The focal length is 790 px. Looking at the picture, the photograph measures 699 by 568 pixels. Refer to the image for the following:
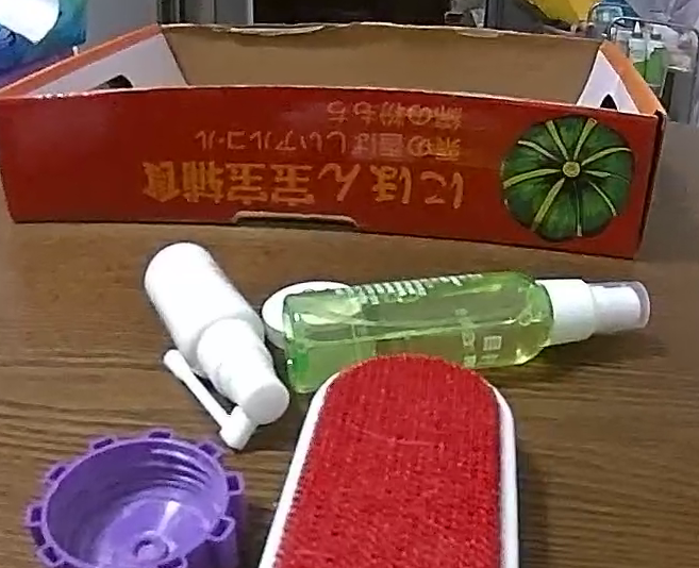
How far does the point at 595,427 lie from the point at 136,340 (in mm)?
164

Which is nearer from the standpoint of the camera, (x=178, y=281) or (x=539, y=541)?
(x=539, y=541)

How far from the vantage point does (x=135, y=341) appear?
0.28 m

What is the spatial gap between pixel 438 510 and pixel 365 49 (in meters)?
0.44

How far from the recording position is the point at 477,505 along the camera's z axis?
0.15 metres

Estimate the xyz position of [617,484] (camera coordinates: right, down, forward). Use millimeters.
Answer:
(76, 55, 211)

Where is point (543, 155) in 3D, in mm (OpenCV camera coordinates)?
(82, -57, 331)

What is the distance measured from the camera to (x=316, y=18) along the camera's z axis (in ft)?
14.90

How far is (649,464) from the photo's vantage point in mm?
219

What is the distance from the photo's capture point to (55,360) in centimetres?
27.3

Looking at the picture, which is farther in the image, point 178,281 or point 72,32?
point 72,32

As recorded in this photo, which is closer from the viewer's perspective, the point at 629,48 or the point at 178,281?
the point at 178,281

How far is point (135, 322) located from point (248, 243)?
0.08m

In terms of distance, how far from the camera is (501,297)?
25.2 centimetres

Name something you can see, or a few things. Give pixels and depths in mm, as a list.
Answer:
- green spray bottle [432,321]: 244 mm
- white spray bottle [214,332]: 243 mm
- open red cardboard box [326,183]: 356 mm
- purple ridged cap [136,531]: 190 mm

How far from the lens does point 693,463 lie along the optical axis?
21.9 cm

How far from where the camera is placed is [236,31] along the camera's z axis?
1.808 ft

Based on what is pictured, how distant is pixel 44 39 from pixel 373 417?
1.461 feet
